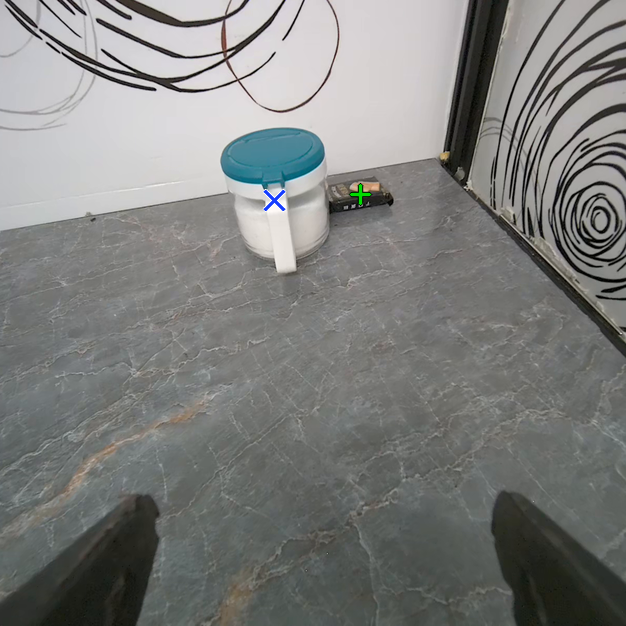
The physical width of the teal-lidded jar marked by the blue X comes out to 77 millimetres.
